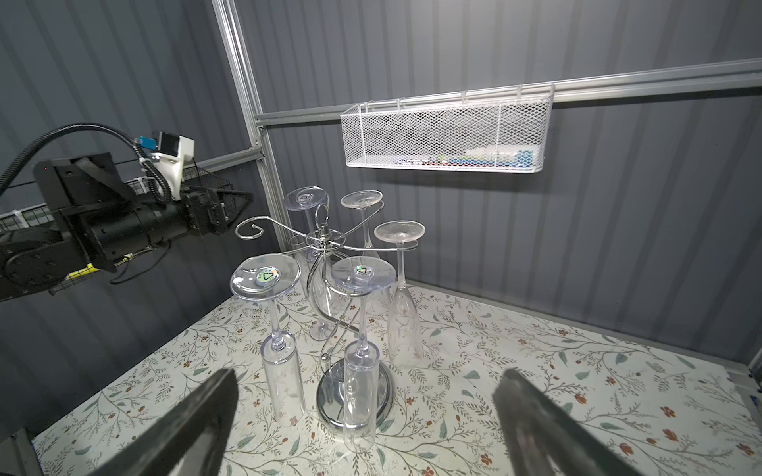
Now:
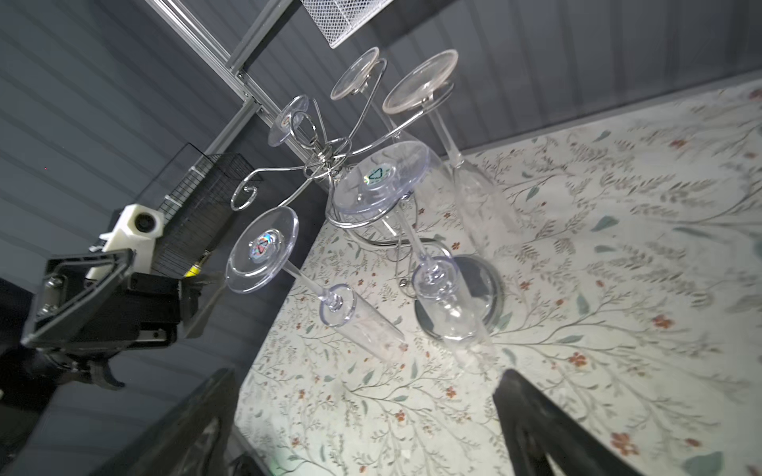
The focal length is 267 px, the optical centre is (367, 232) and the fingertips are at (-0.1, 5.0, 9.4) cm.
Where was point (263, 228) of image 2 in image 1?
[270, 264]
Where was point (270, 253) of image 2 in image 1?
[270, 283]
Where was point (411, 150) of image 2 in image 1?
[385, 268]
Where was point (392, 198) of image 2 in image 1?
[365, 289]
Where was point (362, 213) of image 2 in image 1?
[347, 287]
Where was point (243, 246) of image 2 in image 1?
[248, 267]
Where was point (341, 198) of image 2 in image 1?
[337, 274]
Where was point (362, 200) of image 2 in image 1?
[349, 281]
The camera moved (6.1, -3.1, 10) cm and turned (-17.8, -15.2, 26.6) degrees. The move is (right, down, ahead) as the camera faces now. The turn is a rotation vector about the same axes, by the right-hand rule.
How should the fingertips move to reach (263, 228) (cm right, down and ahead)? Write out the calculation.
Match in image 1: (270, 264)
Lens distortion: small
Corrected for the turn = (270, 264) rotated by (17.8, 15.2, -26.6) degrees = (348, 205)
Parallax in x = 348 − 263 = 85 px
Pixels from centre = 348 − 367 = -19 px
Depth = (focal length × move right − pixels from centre × move ahead) ÷ parallax = (267 × 6.1 − (-19) × 10) ÷ 85 = (1628.7 − (-190)) ÷ 85 = 1818.7 ÷ 85 = 21.4 cm
Right of the camera = (x − centre x) × depth ÷ focal length = (263 − 367) × 21.4 ÷ 267 = -8.3 cm
Down from the camera = (y − centre y) × depth ÷ focal length = (228 − 232) × 21.4 ÷ 267 = -0.3 cm
Offset = (right, down, depth) − fingertips = (-8.3, -0.3, 21.4) − (-0.1, 5.0, 9.4) = (-8.2, -5.3, 12.0) cm
Between the fingers? no
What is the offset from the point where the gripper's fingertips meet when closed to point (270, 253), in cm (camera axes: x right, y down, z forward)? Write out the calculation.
Match in image 1: (270, 283)
Lens distortion: small
Corrected for the turn = (270, 283) rotated by (17.8, 15.2, -26.6) degrees = (356, 221)
Parallax in x = 356 − 270 = 86 px
Pixels from centre = 356 − 367 = -11 px
Depth = (focal length × move right − pixels from centre × move ahead) ÷ parallax = (267 × 6.1 − (-11) × 10) ÷ 86 = (1628.7 − (-110)) ÷ 86 = 1738.7 ÷ 86 = 20.2 cm
Right of the camera = (x − centre x) × depth ÷ focal length = (270 − 367) × 20.2 ÷ 267 = -7.3 cm
Down from the camera = (y − centre y) × depth ÷ focal length = (253 − 232) × 20.2 ÷ 267 = 1.6 cm
Offset = (right, down, depth) − fingertips = (-7.3, 1.6, 20.2) − (-0.1, 5.0, 9.4) = (-7.2, -3.4, 10.8) cm
Between the fingers? no
